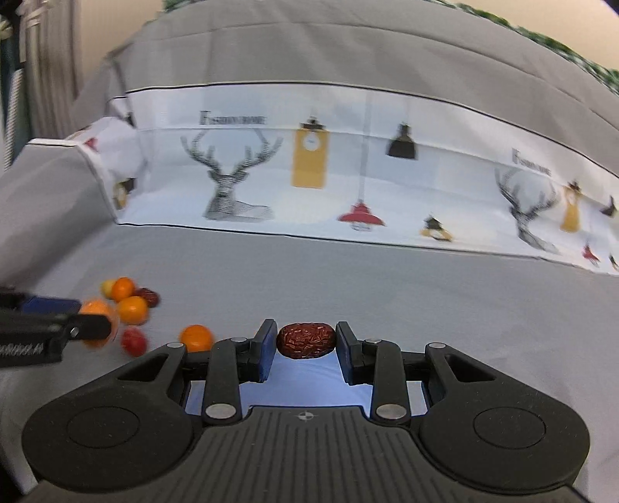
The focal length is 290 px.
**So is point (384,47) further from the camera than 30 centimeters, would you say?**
yes

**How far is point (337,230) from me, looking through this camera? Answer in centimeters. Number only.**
47.7

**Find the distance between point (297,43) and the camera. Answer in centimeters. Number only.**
42.7

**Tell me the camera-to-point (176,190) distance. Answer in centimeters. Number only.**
53.3

